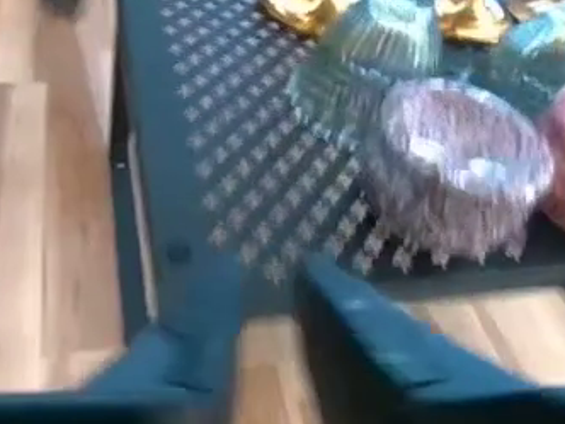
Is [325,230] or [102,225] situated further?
[102,225]

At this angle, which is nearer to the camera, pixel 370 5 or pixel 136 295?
pixel 370 5

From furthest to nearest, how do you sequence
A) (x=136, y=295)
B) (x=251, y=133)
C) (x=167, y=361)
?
(x=136, y=295) > (x=251, y=133) > (x=167, y=361)

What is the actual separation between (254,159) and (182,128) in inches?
1.29

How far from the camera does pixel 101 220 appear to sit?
1.140 ft

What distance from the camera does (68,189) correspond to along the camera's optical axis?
0.36 m

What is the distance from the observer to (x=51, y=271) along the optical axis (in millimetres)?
316

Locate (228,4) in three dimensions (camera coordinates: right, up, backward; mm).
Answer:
(-30, 114, -297)

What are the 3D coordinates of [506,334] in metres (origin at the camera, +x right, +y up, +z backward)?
(0.139, -0.076, -0.370)

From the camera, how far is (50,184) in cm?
35.6

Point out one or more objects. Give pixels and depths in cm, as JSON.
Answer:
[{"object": "purple cup", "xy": [465, 169], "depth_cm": 18.8}]

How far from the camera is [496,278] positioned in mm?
214

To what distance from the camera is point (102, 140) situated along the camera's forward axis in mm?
392

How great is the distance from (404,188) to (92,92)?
31.0 centimetres

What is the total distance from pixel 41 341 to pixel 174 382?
0.865 feet

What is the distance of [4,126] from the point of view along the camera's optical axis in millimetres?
377

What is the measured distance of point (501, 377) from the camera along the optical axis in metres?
0.07

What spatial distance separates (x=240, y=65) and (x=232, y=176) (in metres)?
0.07
